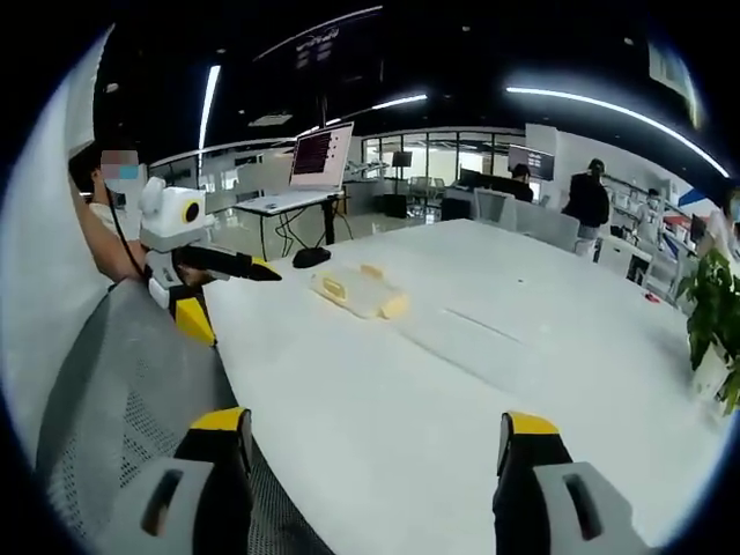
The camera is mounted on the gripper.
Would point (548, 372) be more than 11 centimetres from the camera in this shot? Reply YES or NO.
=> YES
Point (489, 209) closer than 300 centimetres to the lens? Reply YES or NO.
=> YES
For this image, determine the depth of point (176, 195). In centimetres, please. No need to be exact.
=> 18 centimetres
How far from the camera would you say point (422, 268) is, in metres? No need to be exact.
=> 0.55 metres
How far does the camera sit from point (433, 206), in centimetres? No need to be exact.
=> 459 centimetres
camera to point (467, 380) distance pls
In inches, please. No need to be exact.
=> 10 inches
